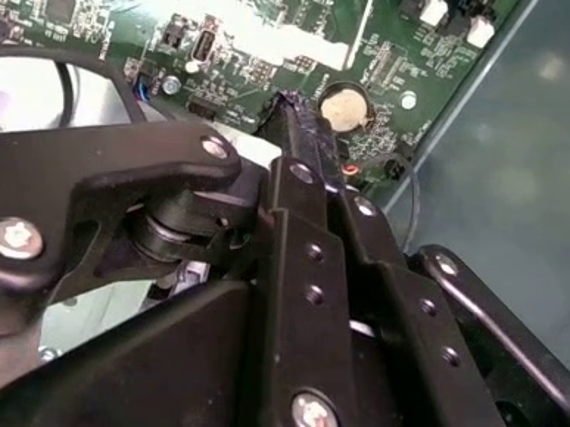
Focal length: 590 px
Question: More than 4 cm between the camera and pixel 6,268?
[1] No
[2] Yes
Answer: 2

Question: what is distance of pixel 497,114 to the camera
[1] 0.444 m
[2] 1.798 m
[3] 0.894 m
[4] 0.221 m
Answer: 4

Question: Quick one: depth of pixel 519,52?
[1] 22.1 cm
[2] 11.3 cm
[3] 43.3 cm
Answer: 1

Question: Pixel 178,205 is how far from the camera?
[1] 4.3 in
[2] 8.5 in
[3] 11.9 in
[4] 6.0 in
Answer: 1

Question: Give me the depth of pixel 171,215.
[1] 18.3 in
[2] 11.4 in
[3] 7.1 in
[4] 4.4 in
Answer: 4

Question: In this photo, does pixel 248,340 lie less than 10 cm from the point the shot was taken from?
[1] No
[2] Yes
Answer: 2

